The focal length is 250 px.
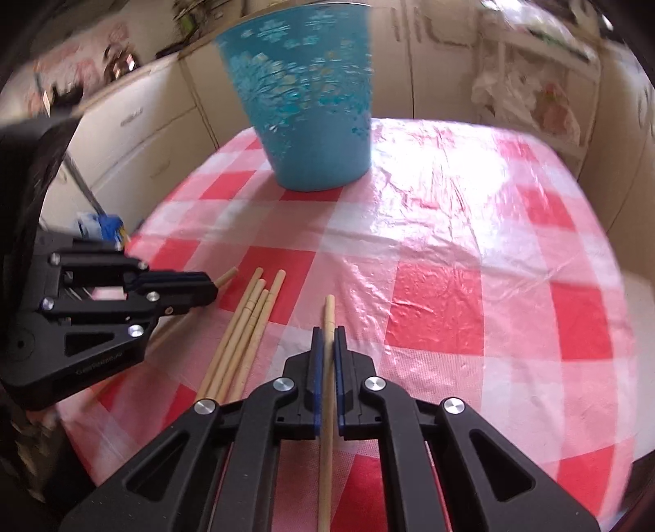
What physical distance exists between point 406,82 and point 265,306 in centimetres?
95.3

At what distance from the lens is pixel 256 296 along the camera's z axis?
15.7 centimetres

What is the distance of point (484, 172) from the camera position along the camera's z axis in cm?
20.0

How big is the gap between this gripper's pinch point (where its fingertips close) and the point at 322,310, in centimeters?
2.3

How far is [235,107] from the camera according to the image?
101.6cm

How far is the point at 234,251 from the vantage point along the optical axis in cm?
19.0

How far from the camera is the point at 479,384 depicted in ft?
0.33

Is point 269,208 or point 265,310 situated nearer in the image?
point 265,310

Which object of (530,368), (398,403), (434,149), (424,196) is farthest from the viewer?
(434,149)

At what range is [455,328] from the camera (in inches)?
4.88

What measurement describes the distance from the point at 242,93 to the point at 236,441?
220mm

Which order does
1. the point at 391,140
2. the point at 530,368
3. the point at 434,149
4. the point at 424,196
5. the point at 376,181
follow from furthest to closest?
the point at 391,140, the point at 434,149, the point at 376,181, the point at 424,196, the point at 530,368

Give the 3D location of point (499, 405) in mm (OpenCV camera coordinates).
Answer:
(83, 64, 90)

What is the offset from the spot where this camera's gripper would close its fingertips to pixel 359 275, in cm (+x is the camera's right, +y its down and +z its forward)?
(1.7, -3.6, 2.8)

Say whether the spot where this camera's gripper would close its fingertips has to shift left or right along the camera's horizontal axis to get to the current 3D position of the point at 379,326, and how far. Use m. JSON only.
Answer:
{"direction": "right", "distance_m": 0.026}

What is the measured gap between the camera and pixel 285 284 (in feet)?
0.54

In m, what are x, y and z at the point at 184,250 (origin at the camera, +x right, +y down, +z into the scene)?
(-0.134, -0.022, 0.203)

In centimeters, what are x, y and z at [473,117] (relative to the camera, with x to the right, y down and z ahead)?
(52.0, -57.1, 67.6)

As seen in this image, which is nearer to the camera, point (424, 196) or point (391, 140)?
point (424, 196)

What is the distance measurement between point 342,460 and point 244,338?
8.8cm

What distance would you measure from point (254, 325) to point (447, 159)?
238mm

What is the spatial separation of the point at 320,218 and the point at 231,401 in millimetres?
145

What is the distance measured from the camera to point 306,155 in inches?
7.46

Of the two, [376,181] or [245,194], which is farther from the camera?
[245,194]

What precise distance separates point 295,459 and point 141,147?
1.34m

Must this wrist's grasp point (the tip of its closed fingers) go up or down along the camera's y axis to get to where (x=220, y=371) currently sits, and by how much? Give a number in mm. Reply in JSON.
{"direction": "down", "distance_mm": 20}

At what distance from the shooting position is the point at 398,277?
0.15 metres
